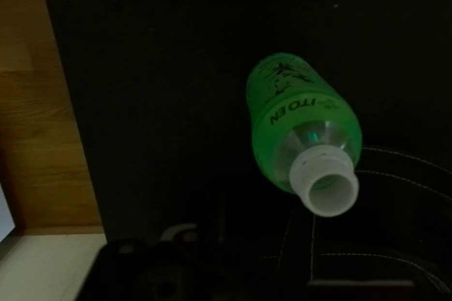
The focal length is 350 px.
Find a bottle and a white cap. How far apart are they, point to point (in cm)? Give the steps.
Bottle: at (307, 132), depth ≈ 18.7 cm
White cap: at (323, 162), depth ≈ 16.7 cm
Offset across the image ≈ 1.7 cm
Depth offset = 18.7 - 16.7 = 2.0 cm
Straight-line distance = √(offset across the image² + depth offset²) = √(1.7² + 2.0²) = 2.6 cm
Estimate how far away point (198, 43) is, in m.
0.328
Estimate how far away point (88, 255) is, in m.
0.866
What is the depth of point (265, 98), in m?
0.230
